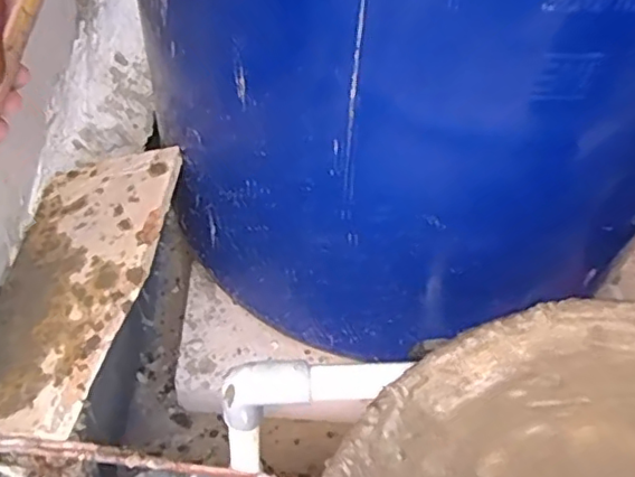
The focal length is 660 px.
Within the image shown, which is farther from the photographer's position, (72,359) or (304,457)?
(304,457)

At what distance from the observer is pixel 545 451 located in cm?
39.4

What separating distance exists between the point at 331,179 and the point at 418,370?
0.777ft

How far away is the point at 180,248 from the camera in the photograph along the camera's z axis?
1.001m

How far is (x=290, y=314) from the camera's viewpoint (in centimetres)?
77.9

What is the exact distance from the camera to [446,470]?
38.5cm

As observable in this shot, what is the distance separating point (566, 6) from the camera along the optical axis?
41.8cm

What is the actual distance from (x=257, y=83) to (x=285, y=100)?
2.7cm

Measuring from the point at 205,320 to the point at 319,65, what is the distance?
0.474 m

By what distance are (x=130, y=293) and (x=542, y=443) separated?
36.5 cm

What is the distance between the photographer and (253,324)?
875 millimetres

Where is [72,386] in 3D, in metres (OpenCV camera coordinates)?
(-0.201, 0.122, 0.524)

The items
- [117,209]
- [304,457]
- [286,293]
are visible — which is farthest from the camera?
[304,457]

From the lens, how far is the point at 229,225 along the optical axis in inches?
28.46

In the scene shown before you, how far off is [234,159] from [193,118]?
61 millimetres

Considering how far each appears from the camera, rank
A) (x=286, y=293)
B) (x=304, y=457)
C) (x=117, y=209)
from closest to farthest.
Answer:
(x=117, y=209)
(x=286, y=293)
(x=304, y=457)

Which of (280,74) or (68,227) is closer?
(280,74)

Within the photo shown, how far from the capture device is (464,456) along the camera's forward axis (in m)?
0.388

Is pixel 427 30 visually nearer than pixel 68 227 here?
Yes

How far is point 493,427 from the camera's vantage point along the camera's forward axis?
15.27 inches

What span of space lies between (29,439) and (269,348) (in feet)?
1.306

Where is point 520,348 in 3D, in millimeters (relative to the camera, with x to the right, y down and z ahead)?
(109, 60, 371)

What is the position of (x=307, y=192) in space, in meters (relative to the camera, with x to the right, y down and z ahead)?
(-0.010, -0.043, 0.606)
